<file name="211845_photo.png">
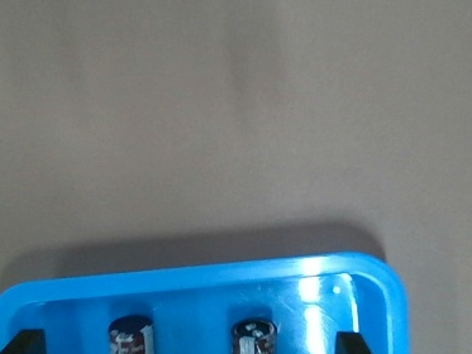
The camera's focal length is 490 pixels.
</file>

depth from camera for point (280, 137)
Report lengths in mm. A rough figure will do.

approximately 310 millimetres

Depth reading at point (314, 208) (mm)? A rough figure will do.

approximately 320 millimetres

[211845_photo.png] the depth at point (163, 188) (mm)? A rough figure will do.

approximately 317 millimetres

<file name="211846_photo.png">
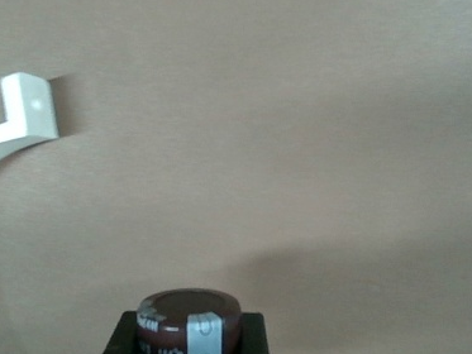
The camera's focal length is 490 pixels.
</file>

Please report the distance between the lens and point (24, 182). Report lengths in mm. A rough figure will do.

approximately 212 millimetres

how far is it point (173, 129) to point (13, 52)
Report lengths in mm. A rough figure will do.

approximately 77 millimetres

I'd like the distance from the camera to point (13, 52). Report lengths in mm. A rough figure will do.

approximately 207 millimetres

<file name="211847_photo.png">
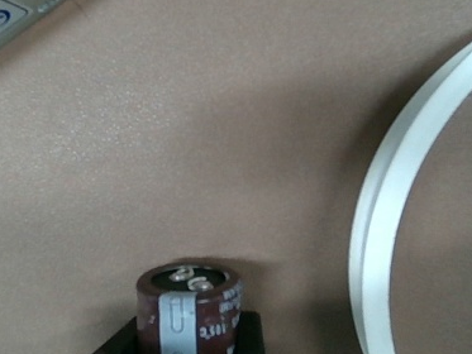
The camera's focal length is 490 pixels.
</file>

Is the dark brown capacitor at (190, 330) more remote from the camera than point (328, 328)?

no

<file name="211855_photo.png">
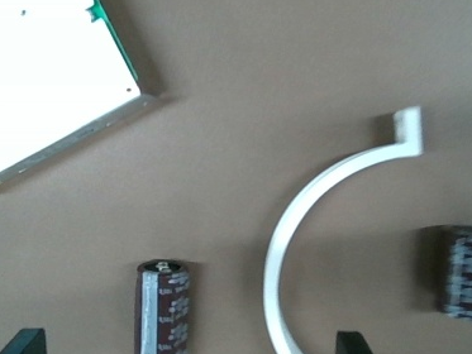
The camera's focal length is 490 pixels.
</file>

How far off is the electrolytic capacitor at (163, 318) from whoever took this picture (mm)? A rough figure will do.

approximately 275 millimetres

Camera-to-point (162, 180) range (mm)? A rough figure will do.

approximately 294 millimetres

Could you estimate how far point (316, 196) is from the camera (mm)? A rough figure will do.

approximately 263 millimetres

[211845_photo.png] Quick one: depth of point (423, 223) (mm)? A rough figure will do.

approximately 322 millimetres

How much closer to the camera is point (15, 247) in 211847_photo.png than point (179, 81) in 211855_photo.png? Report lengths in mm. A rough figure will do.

125 millimetres

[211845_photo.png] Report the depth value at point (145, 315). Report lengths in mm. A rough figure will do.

approximately 332 millimetres

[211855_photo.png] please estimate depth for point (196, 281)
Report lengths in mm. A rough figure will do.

approximately 299 millimetres

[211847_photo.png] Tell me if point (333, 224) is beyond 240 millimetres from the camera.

no

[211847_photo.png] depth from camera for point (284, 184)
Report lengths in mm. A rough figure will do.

approximately 152 millimetres

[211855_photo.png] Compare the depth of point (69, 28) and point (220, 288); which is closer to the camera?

point (69, 28)

